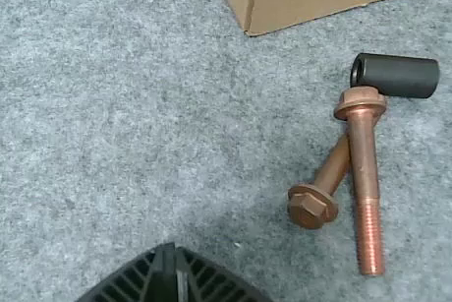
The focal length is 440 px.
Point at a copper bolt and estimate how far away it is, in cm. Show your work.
Pixel: (363, 105)
Endpoints: (358, 260), (360, 86)
Apparent size = sqrt((360 - 358)**2 + (260 - 86)**2) = 174 px
Physical size ~ 7.1 cm
Depth = focal length * physical size / apparent size = 440 * 7.1 / 174 = 18.0 cm
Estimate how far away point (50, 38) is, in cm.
21.5
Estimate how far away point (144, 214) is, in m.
0.181
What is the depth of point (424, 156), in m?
0.198
